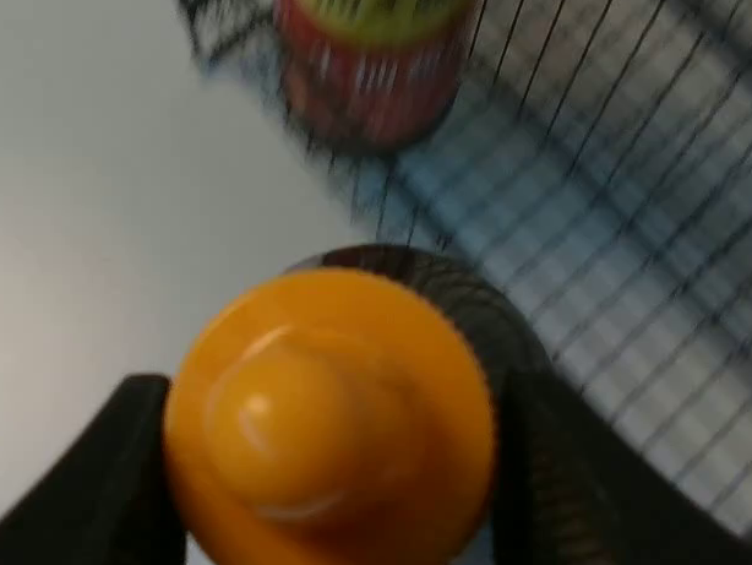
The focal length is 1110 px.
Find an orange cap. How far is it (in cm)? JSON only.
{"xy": [330, 420], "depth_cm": 8.2}
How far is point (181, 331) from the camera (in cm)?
43.8
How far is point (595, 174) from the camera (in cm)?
44.8
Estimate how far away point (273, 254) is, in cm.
44.8
